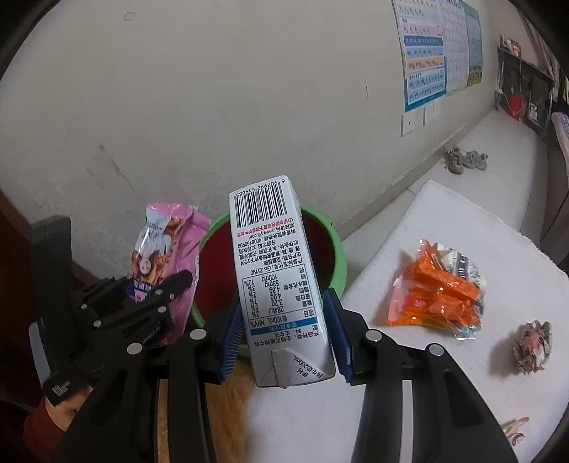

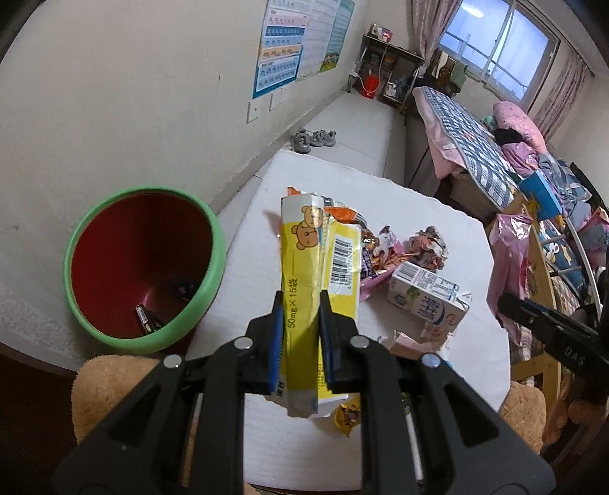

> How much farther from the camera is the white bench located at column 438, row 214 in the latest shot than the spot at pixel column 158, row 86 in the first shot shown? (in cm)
19.9 centimetres
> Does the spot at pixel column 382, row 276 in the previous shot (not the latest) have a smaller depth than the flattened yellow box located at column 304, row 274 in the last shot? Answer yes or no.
no
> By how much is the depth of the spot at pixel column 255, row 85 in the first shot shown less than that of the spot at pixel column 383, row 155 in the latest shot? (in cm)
109.8 centimetres
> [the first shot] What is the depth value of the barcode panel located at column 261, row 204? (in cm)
~11.4 centimetres
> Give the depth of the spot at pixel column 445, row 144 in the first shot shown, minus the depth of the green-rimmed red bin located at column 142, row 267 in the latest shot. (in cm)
48.2 centimetres
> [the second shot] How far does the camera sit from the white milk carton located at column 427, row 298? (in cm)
~24.7 centimetres
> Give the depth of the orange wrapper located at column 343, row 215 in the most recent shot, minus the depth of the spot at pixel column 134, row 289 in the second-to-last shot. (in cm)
11.9 centimetres
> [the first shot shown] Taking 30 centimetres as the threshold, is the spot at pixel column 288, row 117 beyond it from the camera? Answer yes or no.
yes
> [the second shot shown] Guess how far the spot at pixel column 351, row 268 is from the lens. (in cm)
~14.3 centimetres
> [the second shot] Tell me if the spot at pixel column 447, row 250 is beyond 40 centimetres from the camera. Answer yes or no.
no
